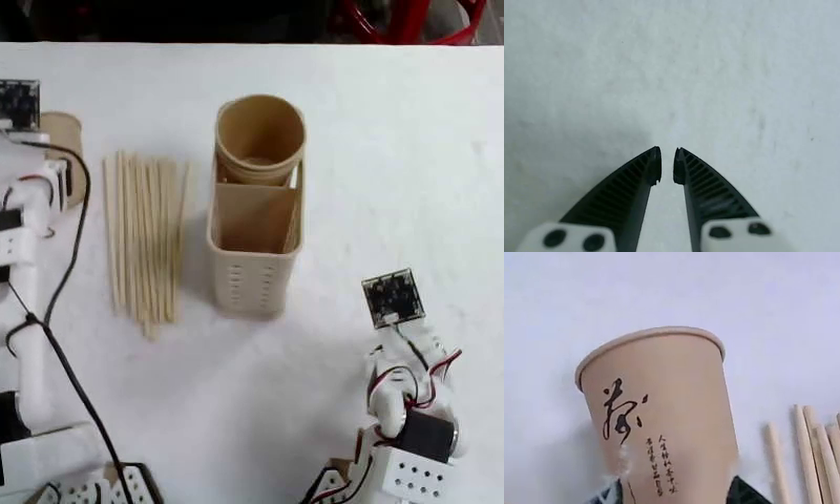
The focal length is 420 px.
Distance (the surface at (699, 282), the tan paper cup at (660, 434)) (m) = 0.155
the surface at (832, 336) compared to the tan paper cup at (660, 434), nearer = tan paper cup at (660, 434)
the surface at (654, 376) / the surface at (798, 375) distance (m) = 0.104
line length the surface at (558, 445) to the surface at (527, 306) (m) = 0.119
